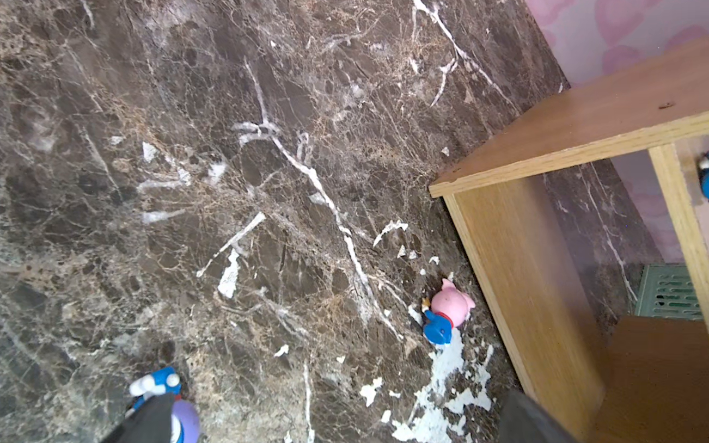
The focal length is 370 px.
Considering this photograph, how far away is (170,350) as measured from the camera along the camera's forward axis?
0.205 m

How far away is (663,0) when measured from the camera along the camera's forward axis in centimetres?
45.5

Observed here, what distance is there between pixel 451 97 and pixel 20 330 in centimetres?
37.2

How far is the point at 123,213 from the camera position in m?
0.198

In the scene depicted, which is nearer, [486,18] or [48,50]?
[48,50]

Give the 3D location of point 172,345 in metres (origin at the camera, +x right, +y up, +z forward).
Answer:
(-0.103, -0.065, 0.205)

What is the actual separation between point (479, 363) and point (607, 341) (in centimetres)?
26.3

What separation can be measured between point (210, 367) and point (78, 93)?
162 mm

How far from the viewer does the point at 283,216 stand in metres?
0.254

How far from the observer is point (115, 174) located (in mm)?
197

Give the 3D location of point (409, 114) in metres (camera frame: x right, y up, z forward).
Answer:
(0.050, 0.093, 0.338)

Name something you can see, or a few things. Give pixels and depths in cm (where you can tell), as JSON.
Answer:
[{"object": "marble table", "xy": [113, 108], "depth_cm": 19.9}, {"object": "purple-and-blue toy", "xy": [181, 432]}, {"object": "pink toy", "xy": [448, 304], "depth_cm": 30.9}]

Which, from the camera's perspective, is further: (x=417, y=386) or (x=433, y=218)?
(x=433, y=218)

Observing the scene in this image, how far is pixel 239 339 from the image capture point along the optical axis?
0.746 feet

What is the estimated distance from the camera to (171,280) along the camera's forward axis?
20.9 cm

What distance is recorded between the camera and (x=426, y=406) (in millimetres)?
311

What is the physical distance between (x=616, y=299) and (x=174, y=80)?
0.606m

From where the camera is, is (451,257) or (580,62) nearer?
(451,257)
